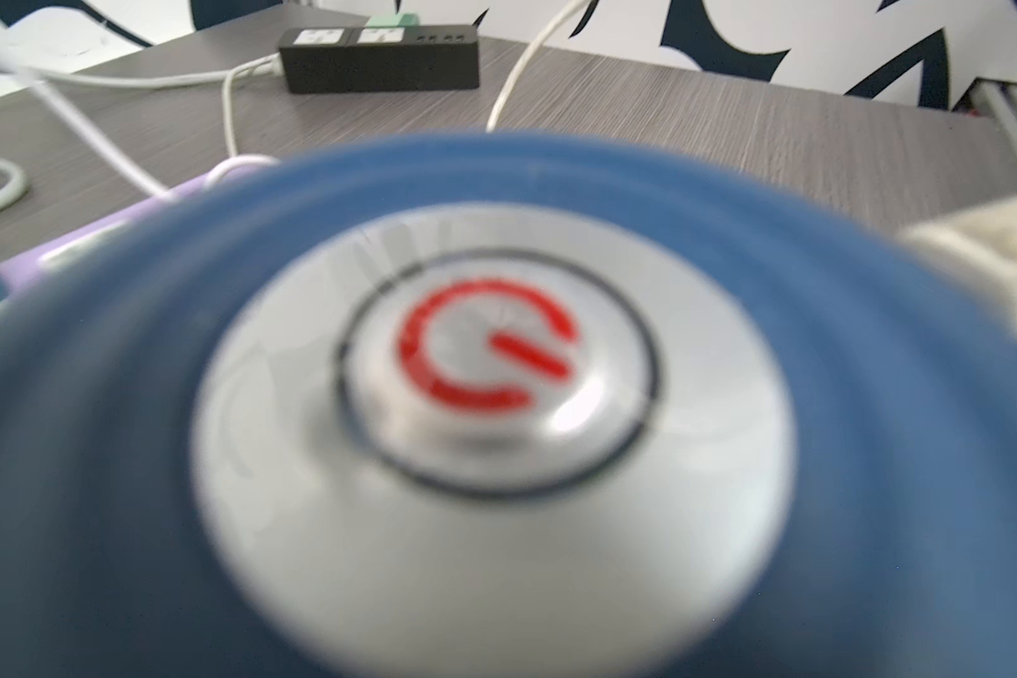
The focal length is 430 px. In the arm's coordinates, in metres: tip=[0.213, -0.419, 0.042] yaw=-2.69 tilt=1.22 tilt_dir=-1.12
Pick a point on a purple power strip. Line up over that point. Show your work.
Purple power strip: at (18, 271)
Where the gripper would land: (478, 638)
Gap right in the image ≈ -0.172 m
Gap up in the image ≈ 0.106 m
Image right, in the arm's axes = (cos(yaw), sin(yaw)) = (cos(-2.69), sin(-2.69)) = (-0.900, -0.436)
Image up, in the arm's axes = (-sin(yaw), cos(yaw)) = (0.436, -0.900)
Move = gap right · image right + gap up · image up = -0.172 · (-0.900, -0.436) + 0.106 · (0.436, -0.900) = (0.201, -0.020) m
Target = tip + move = (0.213, -0.419) + (0.201, -0.020) = (0.414, -0.439) m
Length of the move = √(0.201² + (-0.020)²) = 0.202 m
Lined up before moving (within 0.02 m)? 0.202 ≥ 0.02, so no
